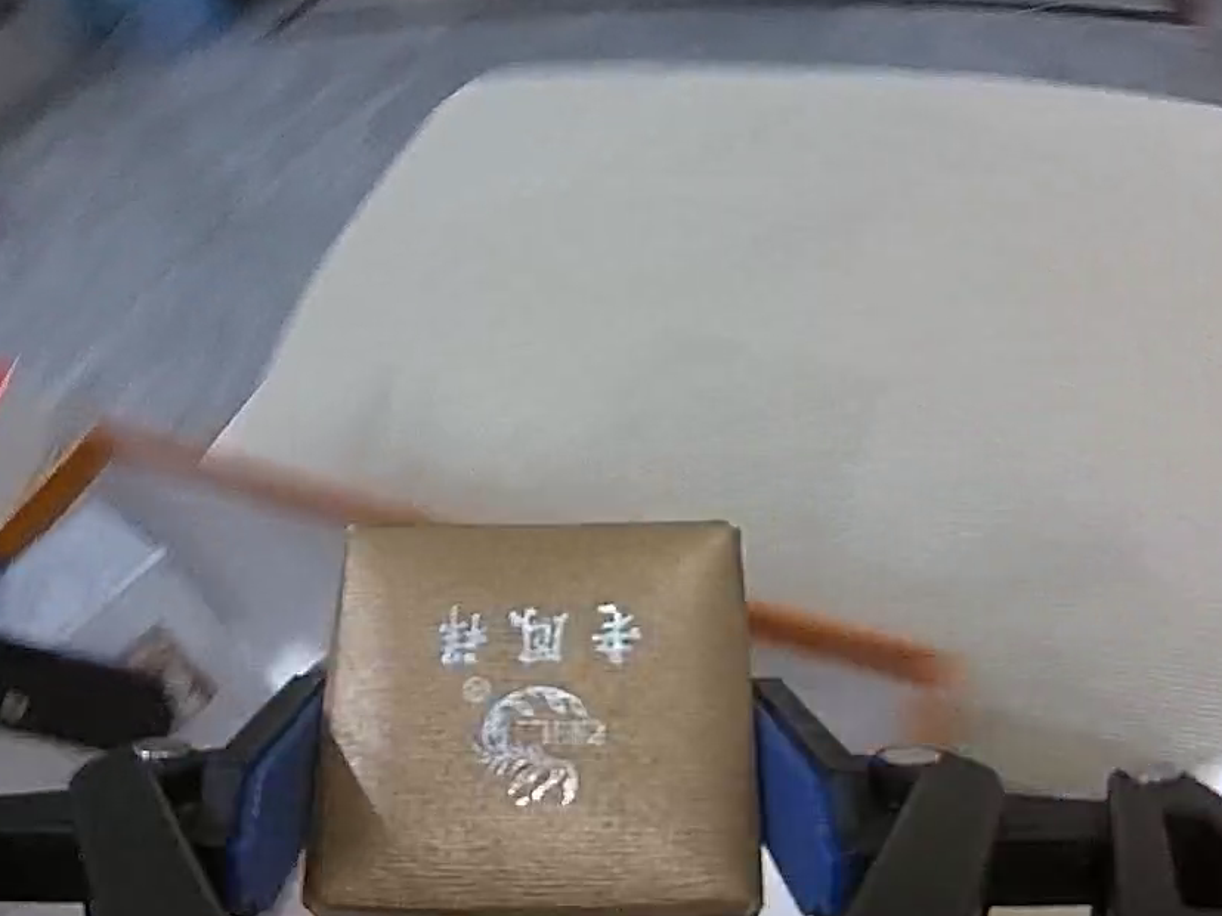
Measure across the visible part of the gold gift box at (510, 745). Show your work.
Physical size ≈ 4.5 cm
Edge pixels: (324, 747), (753, 744)
Apparent size = sqrt((753 - 324)^2 + (747 - 744)^2) = 429 px
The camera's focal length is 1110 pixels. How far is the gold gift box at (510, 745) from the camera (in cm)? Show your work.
Distance = focal length * physical size / apparent size = 1110 * 4.5 / 429 = 11.6 cm
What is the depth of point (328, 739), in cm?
11.2
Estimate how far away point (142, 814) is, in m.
0.079
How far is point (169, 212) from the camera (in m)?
1.798
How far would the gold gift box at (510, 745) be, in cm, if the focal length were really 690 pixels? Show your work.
Distance = focal length * physical size / apparent size = 690 * 4.5 / 429 = 7.2 cm
